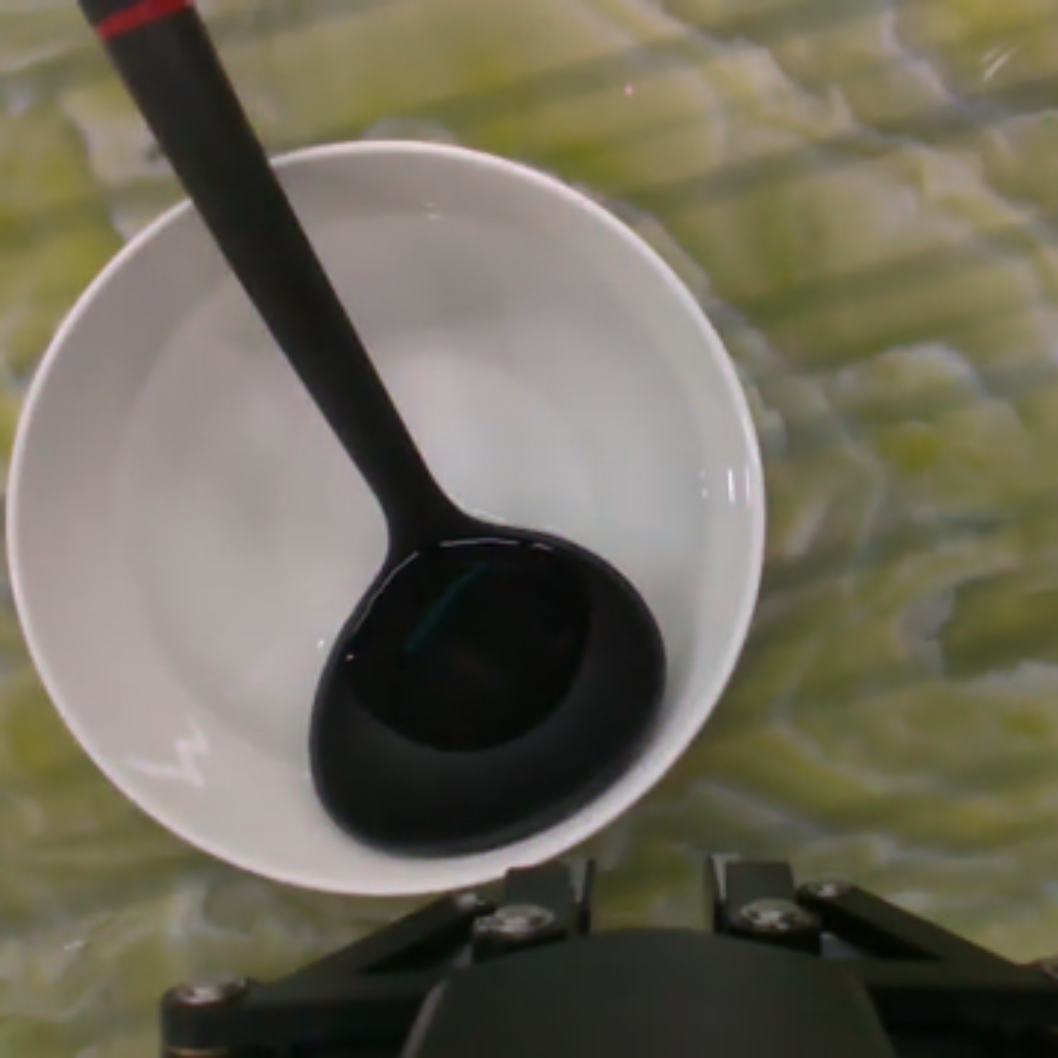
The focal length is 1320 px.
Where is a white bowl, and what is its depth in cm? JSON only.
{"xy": [198, 527], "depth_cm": 37.1}
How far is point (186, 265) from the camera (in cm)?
33.6
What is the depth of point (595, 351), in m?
0.370
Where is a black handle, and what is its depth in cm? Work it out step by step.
Pixel: (177, 98)
Endpoints: (240, 277), (306, 240)
Size in the image = √((306 - 240)² + (277 - 240)²) = 76 px
Physical size ≈ 1.8 cm
Depth = focal length · physical size / size in the image = 1320 · 1.8 / 76 = 31.3 cm
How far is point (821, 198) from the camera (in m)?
0.401
